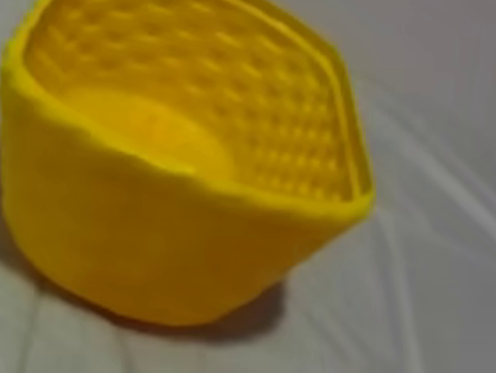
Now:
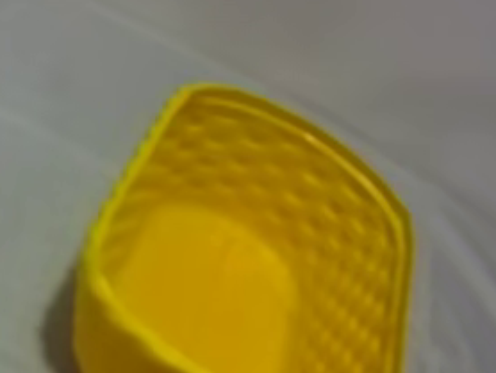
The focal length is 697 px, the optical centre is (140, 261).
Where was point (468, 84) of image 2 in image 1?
out of view
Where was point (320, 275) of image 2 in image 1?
[253, 136]
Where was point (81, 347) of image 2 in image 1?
[11, 198]
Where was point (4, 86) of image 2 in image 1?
out of view
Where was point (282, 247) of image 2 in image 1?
[208, 119]
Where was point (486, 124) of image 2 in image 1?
[388, 2]
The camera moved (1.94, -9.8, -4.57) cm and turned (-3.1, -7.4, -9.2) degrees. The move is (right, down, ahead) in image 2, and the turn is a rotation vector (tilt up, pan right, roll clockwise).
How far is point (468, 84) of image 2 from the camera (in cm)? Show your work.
In image 1: out of view, so can't triangulate
Estimated depth ≈ 56.8 cm
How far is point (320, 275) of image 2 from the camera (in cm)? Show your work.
In image 1: (253, 136)
Lens distortion: small
Corrected for the turn = (253, 136) rotated by (3.1, 7.4, 9.2) degrees = (372, 120)
Shift in y = 120 - 275 = -155 px
Pixels from centre = 120 - 261 = -141 px
Depth = (focal length · move down - pixels from centre · move ahead) / shift = (697 · (-9.8) - (-141) · (-4.57)) / (-155) = (-6830.6 - 644.37) / (-155) = -7474.97 / (-155) = 48.2 cm
